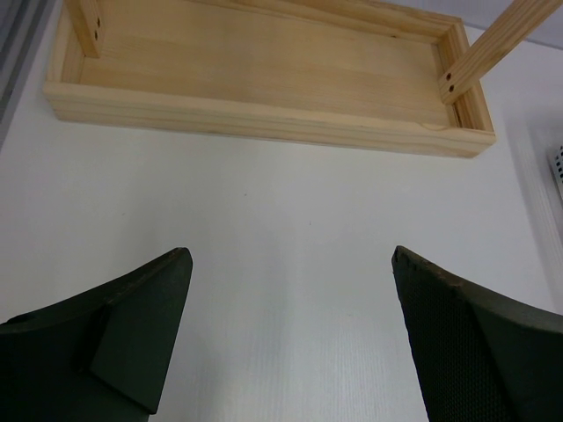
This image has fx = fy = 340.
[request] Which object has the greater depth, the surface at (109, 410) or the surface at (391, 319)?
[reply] surface at (391, 319)
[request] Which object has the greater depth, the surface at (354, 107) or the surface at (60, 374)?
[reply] surface at (354, 107)
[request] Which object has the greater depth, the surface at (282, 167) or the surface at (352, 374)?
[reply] surface at (282, 167)
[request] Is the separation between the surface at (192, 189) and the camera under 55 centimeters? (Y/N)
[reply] Y
